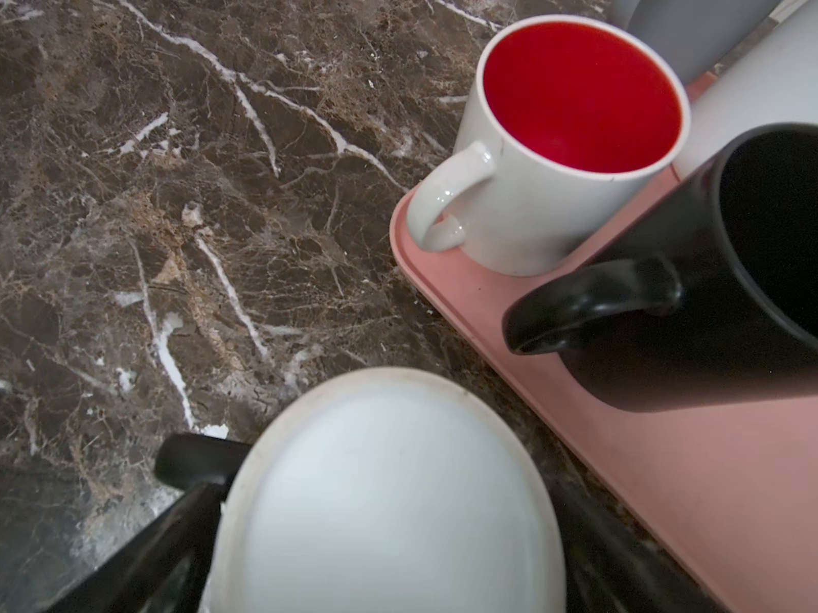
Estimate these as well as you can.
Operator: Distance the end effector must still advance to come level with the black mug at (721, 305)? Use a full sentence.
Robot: The approach depth from the fingertips to the black mug at (721, 305) is about 2.7 centimeters.
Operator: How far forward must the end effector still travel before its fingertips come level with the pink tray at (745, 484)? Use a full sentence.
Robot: Measured along the approach axis, the fingertips are short of the pink tray by 4.8 centimeters.
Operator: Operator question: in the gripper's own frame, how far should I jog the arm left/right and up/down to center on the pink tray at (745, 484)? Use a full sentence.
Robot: To center the pink tray at (745, 484) on the tool axis, the gripper moves 17.8 centimeters right and 6.1 centimeters down.
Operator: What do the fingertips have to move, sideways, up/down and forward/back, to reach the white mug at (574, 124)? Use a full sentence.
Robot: Your fingertips get to the white mug at (574, 124) if you move the hand 10.1 centimeters right, 8.5 centimeters up and 13.2 centimeters forward.
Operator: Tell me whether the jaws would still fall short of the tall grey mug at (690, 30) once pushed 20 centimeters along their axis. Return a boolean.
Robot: false
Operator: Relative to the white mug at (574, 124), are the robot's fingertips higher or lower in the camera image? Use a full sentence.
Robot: In the camera image, the robot's fingertips appear lower than the white mug at (574, 124).
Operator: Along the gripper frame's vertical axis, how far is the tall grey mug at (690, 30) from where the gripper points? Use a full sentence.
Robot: For the arm to point straight at the tall grey mug at (690, 30), its up/down shift in the end effector's frame is 12.8 centimeters up.
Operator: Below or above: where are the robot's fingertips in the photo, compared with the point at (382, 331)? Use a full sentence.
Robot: The robot's fingertips appear below the point at (382, 331) in the photo.
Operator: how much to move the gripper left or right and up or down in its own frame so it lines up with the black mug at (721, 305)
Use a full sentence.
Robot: To line the gripper up with the black mug at (721, 305) in its own frame, it should move 10.1 centimeters right and 4.2 centimeters up.
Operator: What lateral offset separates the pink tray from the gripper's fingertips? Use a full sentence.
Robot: For the fingers to line up with the pink tray, the hand should shift 17.8 centimeters right.
